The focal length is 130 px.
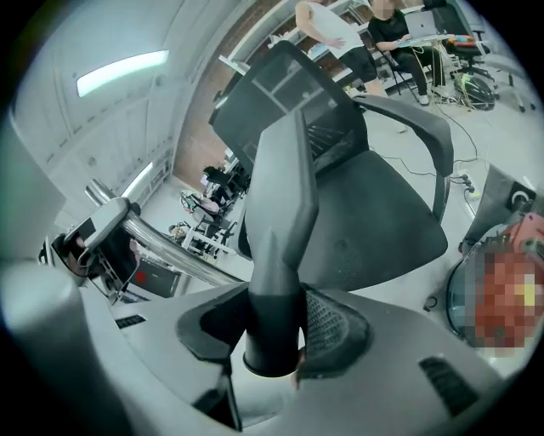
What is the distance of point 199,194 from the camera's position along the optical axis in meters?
2.14

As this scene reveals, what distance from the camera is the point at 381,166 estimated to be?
34.6cm

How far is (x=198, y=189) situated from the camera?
4.96 metres

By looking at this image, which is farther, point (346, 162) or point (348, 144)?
point (346, 162)

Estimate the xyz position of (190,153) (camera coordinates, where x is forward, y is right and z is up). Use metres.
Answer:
(3.490, -2.744, 2.203)

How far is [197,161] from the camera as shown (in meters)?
3.72

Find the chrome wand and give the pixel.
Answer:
[161, 242]

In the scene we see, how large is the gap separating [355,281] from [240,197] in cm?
371.7

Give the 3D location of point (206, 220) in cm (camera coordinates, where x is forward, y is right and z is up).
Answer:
(203.6, -115.1, 0.4)

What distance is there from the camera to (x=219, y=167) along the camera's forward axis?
377.7cm

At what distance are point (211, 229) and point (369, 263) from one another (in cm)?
229.9

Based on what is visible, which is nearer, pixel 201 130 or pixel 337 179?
pixel 337 179

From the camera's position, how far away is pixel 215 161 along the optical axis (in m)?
3.62

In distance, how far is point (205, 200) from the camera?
2208 millimetres

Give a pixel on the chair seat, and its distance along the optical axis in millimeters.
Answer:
(374,213), 312 millimeters

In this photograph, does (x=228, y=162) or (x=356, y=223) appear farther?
(x=228, y=162)

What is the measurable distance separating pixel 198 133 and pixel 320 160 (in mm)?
3994

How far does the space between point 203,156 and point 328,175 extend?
4309 millimetres

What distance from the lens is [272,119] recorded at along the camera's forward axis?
1.399 ft

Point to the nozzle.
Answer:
(285, 222)
